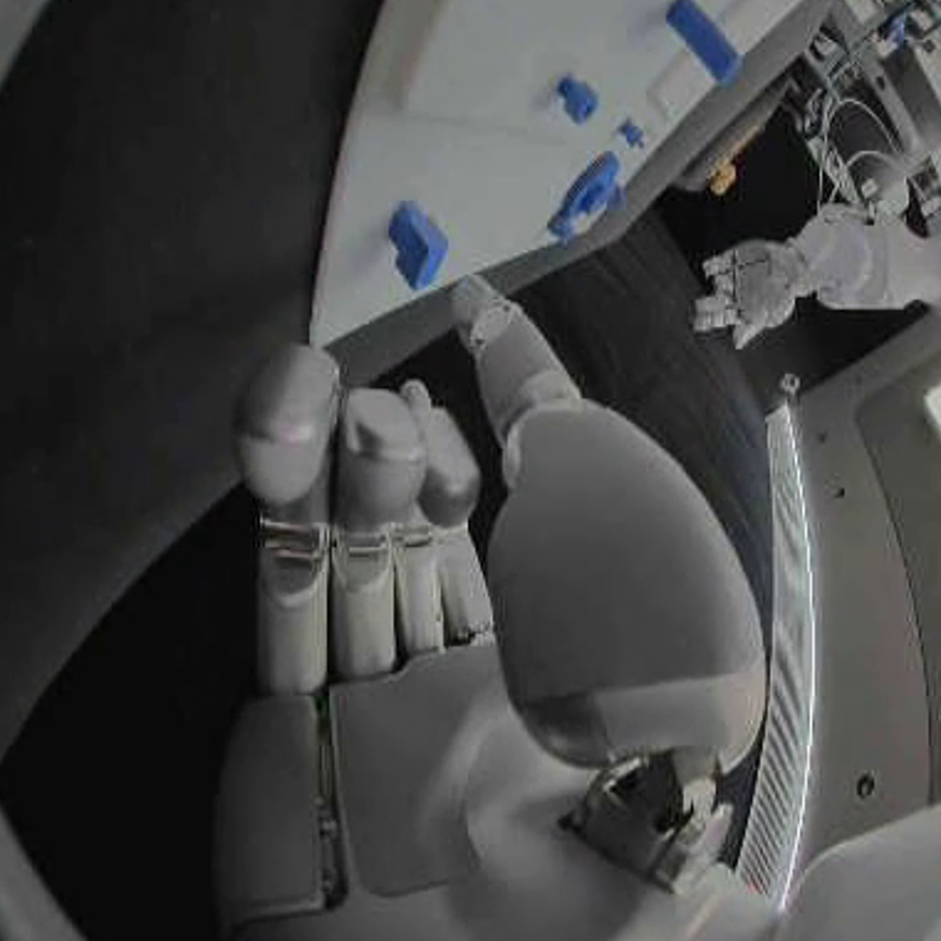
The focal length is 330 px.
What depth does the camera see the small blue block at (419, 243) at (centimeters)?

roughly 11.9 centimeters

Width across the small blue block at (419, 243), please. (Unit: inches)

roughly 0.8 inches

